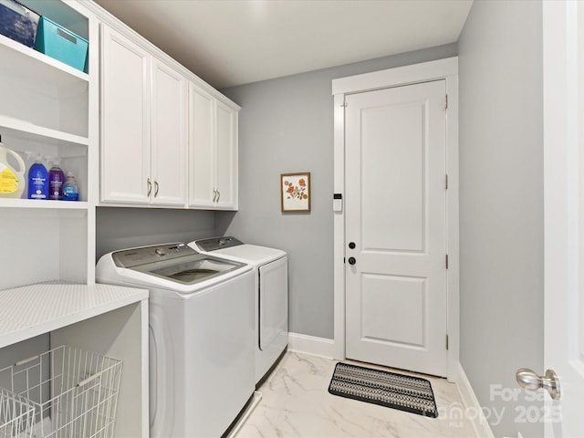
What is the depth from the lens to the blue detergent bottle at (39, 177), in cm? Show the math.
Edge pixels: (38, 154), (38, 199)
Actual size across the view ≈ 22.0 cm
Size in pixels = 199 − 154 = 45 px
Focal length ≈ 270 px
Depth = focal length × actual size / size in pixels = 270 × 22.0 / 45 = 132.0 cm
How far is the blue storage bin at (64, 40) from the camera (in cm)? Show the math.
Edge pixels: (36, 32), (87, 57)
Actual size across the view ≈ 27.7 cm
Size in pixels = √((87 − 36)² + (57 − 32)²) = 57 px
Depth = focal length × actual size / size in pixels = 270 × 27.7 / 57 = 131.2 cm
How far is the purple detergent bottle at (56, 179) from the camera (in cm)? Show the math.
Edge pixels: (57, 159), (57, 200)
Actual size across the view ≈ 21.0 cm
Size in pixels = 200 − 159 = 41 px
Depth = focal length × actual size / size in pixels = 270 × 21.0 / 41 = 138.3 cm
